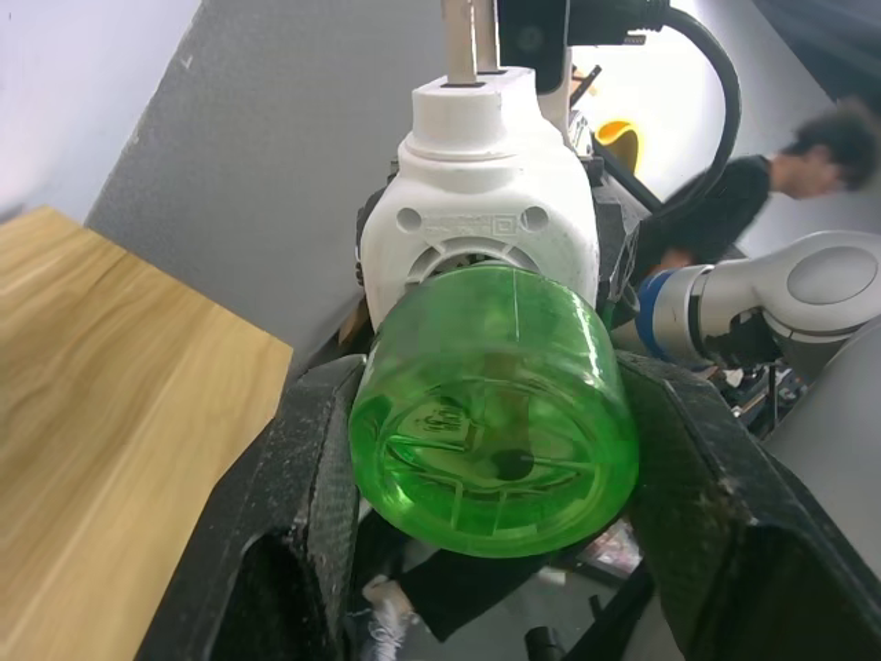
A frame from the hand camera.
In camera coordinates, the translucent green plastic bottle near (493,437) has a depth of 8 centimetres.
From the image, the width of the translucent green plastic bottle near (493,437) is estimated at 4 centimetres.
